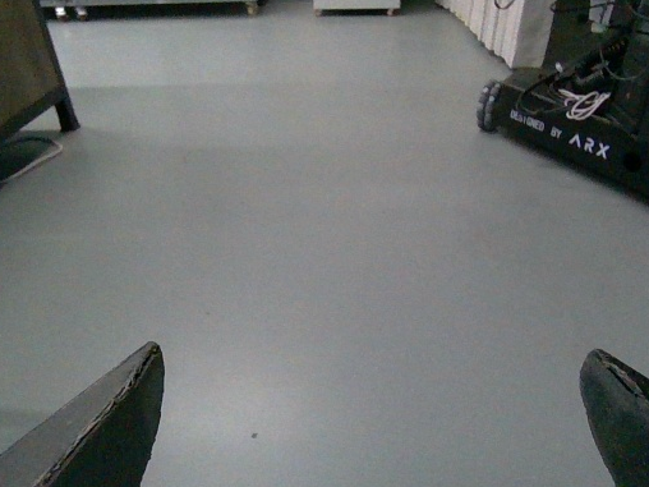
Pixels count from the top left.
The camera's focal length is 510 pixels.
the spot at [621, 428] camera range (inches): 3.4
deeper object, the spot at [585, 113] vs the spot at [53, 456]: spot at [585, 113]
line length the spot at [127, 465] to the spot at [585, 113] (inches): 55.3
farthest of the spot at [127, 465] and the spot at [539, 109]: spot at [539, 109]
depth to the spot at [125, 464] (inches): 3.3
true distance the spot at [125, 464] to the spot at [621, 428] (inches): 3.3
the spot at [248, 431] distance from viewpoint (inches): 27.9
